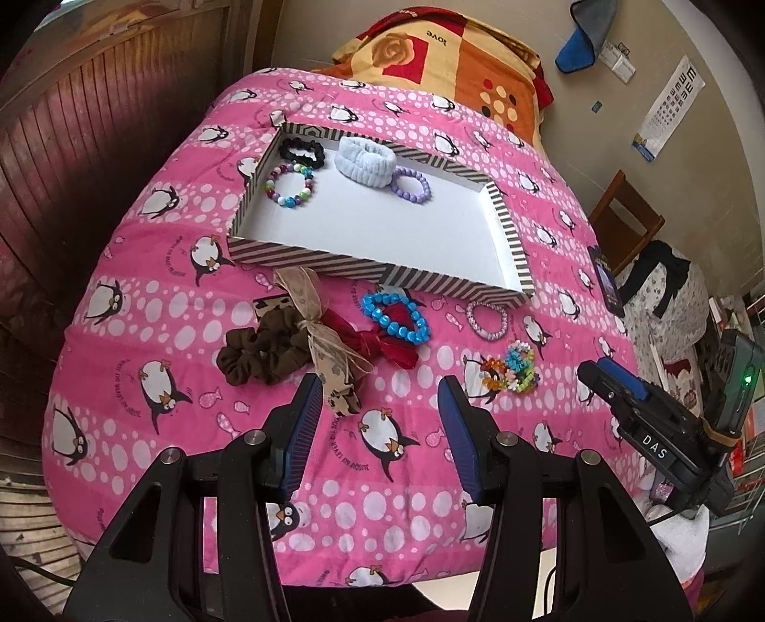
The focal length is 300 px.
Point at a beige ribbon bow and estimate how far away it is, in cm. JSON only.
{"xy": [320, 335], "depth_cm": 21.0}
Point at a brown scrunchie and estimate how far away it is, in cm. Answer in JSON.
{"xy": [260, 357], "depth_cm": 20.5}
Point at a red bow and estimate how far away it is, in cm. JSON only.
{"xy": [382, 342], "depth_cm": 24.6}
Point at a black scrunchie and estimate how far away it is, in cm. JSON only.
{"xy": [302, 149], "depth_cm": 35.6}
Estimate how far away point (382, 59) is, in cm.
48.3
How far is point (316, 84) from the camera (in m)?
0.444
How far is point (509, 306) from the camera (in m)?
0.329
